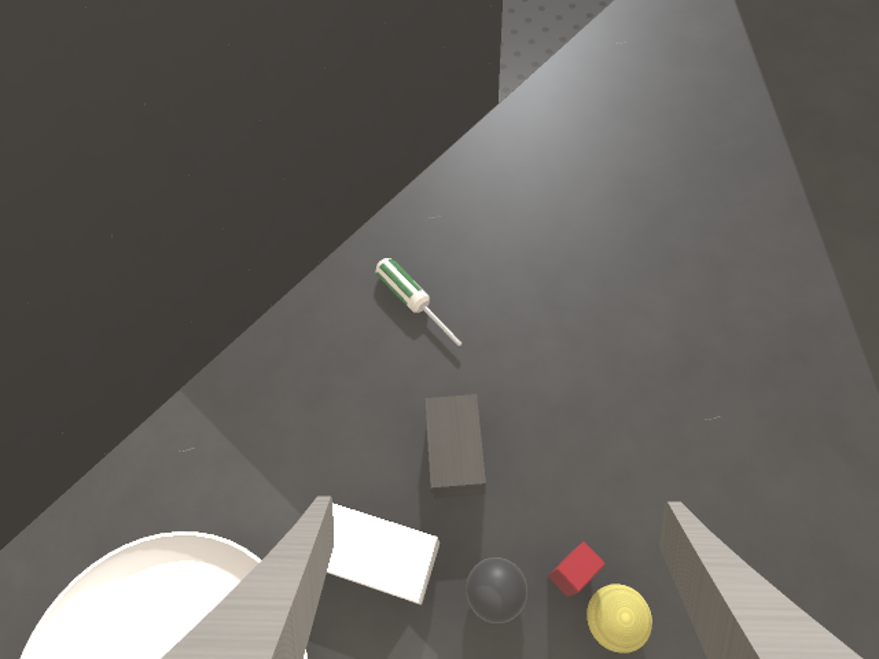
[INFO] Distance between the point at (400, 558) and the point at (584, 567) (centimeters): 11.6
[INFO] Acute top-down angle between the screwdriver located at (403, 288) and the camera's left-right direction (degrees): 49
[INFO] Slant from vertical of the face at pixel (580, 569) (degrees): 90
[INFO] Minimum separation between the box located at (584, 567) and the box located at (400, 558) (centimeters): 7.7
